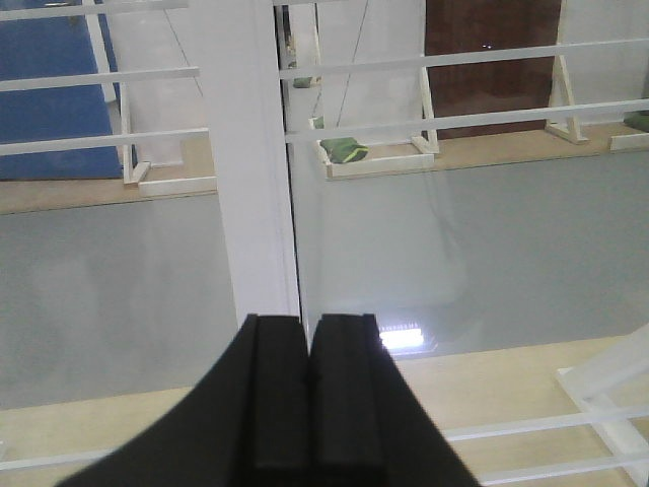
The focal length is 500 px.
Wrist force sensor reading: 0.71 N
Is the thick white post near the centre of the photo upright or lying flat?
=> The thick white post is upright.
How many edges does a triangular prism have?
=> A triangular prism has nine edges.
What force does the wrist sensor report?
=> The wrist sensor reports a force of 0.71 N.
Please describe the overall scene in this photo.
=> The view looks past a dark gripper towards a structure of white posts and horizontal rails in front of a smooth grey surface. Behind it, blue and dark brown panels stand against a pale background, with white angled supports resting on a light tan surface. A small green object lies near one of the supports.
250mm: is the white vertical stile located at (248, 174) farther than that from the camera? Write 1 for yes and 0 for no.
=> 1
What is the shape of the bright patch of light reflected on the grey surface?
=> Roughly rectangular
